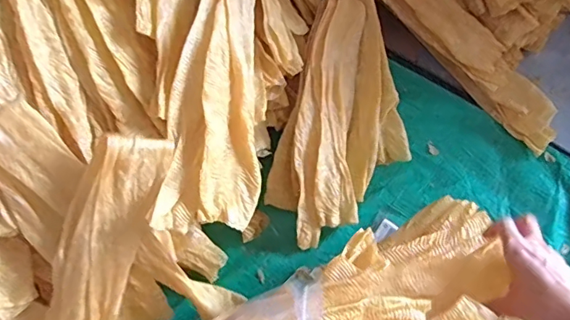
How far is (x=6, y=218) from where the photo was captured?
0.55 m

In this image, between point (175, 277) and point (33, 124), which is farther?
point (175, 277)

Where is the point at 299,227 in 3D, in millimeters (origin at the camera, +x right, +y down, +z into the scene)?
(22, 91, 677)

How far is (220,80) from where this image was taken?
56.3cm

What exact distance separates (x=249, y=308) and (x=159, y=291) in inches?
5.41

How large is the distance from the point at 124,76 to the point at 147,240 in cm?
18.6

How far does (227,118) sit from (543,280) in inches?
14.69

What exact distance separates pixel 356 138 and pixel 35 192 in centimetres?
38.4

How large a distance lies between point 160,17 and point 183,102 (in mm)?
104

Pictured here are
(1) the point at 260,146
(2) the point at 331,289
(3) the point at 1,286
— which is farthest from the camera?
(1) the point at 260,146

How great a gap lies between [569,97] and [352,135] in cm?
35.7

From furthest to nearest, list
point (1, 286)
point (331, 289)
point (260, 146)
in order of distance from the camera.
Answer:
1. point (260, 146)
2. point (1, 286)
3. point (331, 289)

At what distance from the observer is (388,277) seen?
0.52m

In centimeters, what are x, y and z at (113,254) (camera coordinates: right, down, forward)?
(-18.3, 10.2, 57.3)

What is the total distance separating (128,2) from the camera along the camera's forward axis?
1.940 ft

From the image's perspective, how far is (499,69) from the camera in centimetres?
68.4

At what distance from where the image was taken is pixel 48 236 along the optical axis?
22.12 inches

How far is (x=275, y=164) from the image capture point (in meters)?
0.69

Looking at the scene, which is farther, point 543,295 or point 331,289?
point 331,289

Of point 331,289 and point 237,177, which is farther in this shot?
point 237,177

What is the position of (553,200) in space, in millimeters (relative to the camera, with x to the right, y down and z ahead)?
(390, 60, 662)

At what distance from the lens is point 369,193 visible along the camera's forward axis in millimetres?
700

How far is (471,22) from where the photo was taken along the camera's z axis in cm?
67.1
